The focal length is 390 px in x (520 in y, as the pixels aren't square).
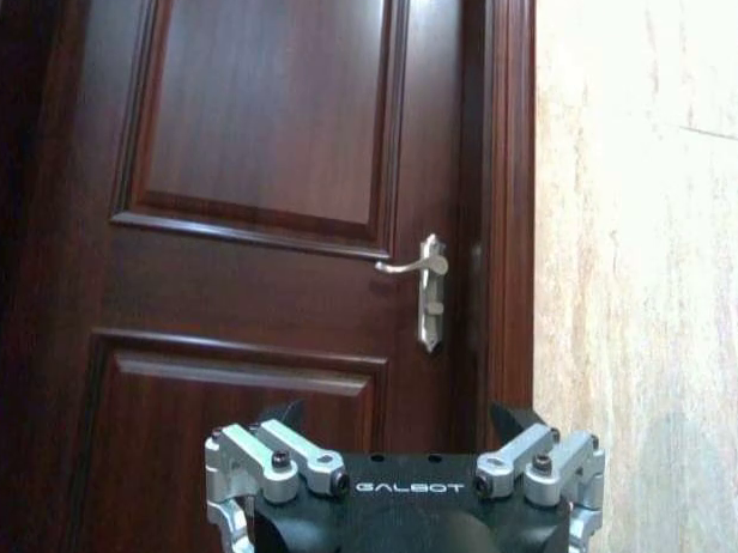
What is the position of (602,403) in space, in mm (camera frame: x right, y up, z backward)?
(348, -143, -566)

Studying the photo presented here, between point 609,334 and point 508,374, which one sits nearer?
point 508,374

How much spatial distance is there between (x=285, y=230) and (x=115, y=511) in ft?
1.266

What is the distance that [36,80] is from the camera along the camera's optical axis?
57.5 cm

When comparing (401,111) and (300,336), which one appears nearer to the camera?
(300,336)

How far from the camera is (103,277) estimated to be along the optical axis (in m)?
0.581

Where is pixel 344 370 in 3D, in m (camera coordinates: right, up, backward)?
(-0.039, -0.112, -0.617)

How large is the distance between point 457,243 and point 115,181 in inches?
21.59

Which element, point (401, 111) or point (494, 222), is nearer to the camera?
point (494, 222)

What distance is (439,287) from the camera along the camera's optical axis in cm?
64.2

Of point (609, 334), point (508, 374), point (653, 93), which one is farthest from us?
point (653, 93)

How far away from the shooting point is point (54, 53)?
0.601 meters

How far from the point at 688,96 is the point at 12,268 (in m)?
1.077

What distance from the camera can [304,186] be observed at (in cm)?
64.4

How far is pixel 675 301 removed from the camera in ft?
1.976

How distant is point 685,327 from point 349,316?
0.536 meters

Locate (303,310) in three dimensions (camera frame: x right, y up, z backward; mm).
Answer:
(-103, -41, -619)

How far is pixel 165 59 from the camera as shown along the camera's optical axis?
2.086 feet

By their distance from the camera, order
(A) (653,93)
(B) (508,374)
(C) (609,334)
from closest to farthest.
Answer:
(B) (508,374) < (C) (609,334) < (A) (653,93)

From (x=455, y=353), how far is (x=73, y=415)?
1.870 feet

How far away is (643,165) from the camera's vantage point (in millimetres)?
624

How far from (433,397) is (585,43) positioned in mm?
509

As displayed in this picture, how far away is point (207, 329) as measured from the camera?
1.952 feet
